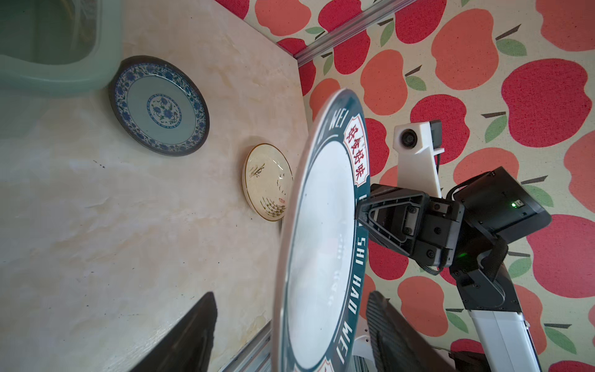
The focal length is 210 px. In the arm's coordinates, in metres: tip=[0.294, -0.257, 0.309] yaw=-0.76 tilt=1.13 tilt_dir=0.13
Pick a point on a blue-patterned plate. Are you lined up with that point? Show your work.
Blue-patterned plate: pixel (159, 106)
Spot straight below the gripper: (99, 273)
Error right in the picture ≈ 0.021 m
Error up in the picture ≈ 0.238 m
Picture right, in the arm's axes = (cos(yaw), sin(yaw)) = (cos(-0.76), sin(-0.76)) = (0.725, -0.689)
Picture up, in the arm's axes = (-sin(yaw), cos(yaw)) = (0.689, 0.725)
Move = error right · picture right + error up · picture up = 0.021 · (0.725, -0.689) + 0.238 · (0.689, 0.725) = (0.179, 0.158) m
New position = tip + move = (0.294, -0.257) + (0.179, 0.158) = (0.473, -0.099) m
Distance to move = √(0.179² + 0.158²) = 0.239 m
Lined up (within 0.02 m)? 0.239 ≥ 0.02, so no
